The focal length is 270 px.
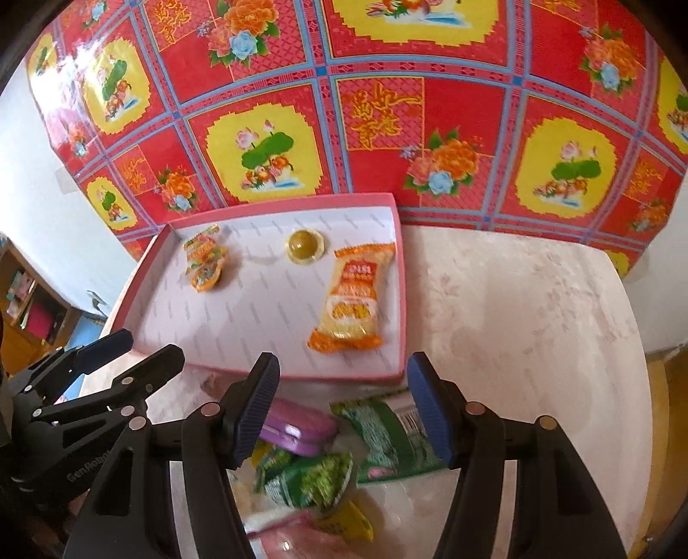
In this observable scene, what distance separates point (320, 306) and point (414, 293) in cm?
7.7

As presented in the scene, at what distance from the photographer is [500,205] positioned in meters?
0.220

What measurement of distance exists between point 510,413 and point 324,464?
12.9 centimetres

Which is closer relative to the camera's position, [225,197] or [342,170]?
[342,170]

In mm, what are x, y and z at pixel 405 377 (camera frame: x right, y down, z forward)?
(41, 61, 170)

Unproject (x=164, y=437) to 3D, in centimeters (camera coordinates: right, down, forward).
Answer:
(-5.6, 4.6, 5.8)

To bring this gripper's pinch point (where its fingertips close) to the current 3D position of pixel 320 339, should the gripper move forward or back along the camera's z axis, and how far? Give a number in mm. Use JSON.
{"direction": "forward", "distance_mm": 51}

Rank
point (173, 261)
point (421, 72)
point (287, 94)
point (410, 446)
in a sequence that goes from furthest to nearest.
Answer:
point (173, 261), point (287, 94), point (421, 72), point (410, 446)

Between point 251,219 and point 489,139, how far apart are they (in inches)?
9.91

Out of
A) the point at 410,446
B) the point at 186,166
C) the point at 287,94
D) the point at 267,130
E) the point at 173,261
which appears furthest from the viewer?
the point at 173,261

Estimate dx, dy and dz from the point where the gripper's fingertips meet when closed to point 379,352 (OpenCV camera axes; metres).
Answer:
(0.024, 0.009, 0.053)

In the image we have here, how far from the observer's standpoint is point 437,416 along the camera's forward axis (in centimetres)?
7.5

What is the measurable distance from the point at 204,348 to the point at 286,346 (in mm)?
78

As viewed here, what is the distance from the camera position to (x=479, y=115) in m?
0.154

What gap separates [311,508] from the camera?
0.361 ft

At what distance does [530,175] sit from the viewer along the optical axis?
181 millimetres

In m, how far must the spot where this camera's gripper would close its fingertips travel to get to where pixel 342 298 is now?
0.064

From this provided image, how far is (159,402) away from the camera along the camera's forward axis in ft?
0.580

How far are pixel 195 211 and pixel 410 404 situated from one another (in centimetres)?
31.5

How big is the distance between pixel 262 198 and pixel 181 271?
0.127 m

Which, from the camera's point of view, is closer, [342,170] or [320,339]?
[320,339]

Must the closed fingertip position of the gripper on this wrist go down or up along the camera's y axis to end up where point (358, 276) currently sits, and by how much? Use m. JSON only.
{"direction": "up", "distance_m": 0.045}

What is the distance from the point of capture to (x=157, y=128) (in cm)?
18.4

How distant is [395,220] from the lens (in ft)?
0.724

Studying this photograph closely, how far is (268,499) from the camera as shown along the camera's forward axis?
0.130m

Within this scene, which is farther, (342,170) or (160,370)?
(342,170)

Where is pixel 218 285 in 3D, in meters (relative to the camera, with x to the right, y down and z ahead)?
(-0.126, -0.003, 0.241)
